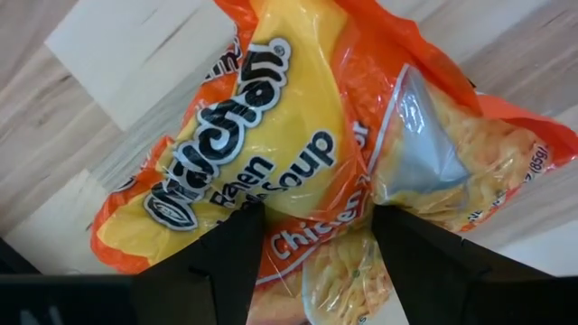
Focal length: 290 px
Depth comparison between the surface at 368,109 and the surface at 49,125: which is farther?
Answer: the surface at 49,125
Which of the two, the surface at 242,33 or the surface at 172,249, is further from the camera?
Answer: the surface at 172,249
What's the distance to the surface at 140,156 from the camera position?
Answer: approx. 11.7 cm
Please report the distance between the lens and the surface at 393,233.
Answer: approx. 9.0 cm
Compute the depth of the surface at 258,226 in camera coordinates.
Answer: approx. 9.3 cm
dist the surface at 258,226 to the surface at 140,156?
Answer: approx. 6.0 cm
